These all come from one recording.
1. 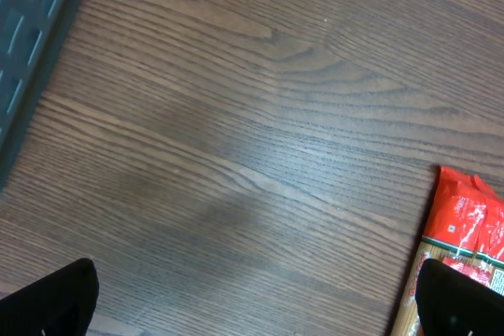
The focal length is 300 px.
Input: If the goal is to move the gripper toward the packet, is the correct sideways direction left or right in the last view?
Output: Right
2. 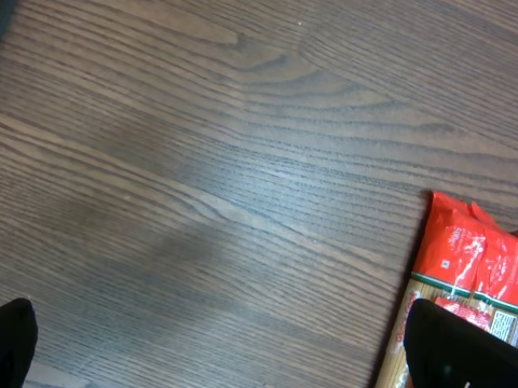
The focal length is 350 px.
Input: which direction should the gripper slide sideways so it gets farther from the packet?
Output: Left
